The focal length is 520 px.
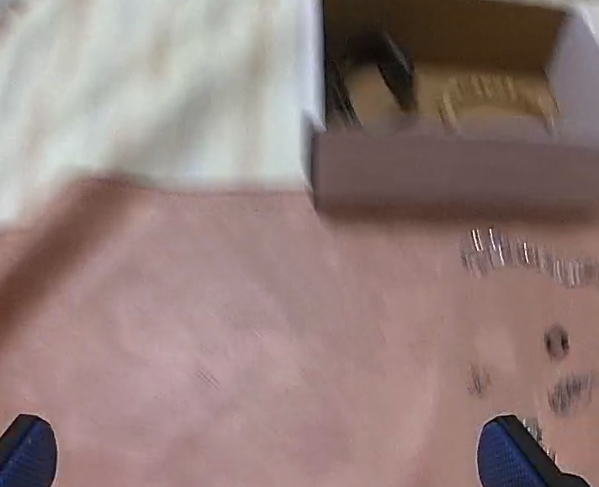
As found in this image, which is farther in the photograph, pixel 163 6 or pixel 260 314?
pixel 163 6

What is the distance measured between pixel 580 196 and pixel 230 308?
0.204 meters

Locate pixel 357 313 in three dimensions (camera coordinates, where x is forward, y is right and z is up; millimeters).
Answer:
(255, 29, -35)

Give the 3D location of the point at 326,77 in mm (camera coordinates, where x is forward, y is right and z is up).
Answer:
(317, 18, 105)

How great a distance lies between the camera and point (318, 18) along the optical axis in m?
0.270

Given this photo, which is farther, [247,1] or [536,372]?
[247,1]

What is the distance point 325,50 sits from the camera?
1.043 feet

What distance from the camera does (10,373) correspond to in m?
0.236

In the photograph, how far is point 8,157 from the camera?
30.2 centimetres

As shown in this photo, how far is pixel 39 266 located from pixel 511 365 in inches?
9.91

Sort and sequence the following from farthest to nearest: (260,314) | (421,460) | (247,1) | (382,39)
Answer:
(247,1) → (382,39) → (260,314) → (421,460)

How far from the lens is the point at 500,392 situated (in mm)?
234

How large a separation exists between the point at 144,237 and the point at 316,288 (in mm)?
98

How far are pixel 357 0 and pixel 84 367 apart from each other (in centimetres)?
25.9

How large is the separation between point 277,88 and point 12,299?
0.673 ft

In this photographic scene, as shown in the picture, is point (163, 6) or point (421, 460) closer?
point (421, 460)

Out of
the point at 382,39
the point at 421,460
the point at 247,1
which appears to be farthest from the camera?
the point at 247,1

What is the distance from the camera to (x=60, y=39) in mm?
358

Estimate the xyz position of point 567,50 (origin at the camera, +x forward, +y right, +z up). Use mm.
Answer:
(293, 179, 129)

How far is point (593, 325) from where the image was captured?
9.80 inches

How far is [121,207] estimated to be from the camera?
0.910ft

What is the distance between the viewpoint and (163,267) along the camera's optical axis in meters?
0.267

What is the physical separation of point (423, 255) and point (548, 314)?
76 mm
